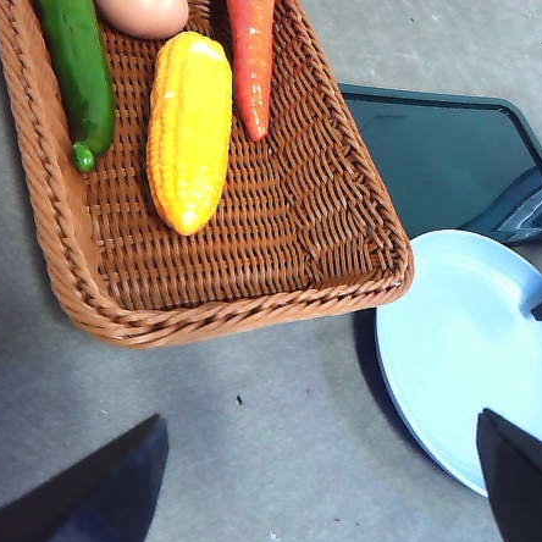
Input: Which direction should a lid resting on the carrot be shifted in the image to cover the cucumber instead, right or left?
A. left
B. right
Output: A. left
Input: A tight bounding box around the carrot must grow to also include the cucumber. Which side edge has to be pushed outward, the left or right one?
A. left
B. right
Output: A. left
Input: If the photo were rotated 360 degrees, which side would the dark tray near 449,160 end up on, right or left?
A. left
B. right
Output: B. right
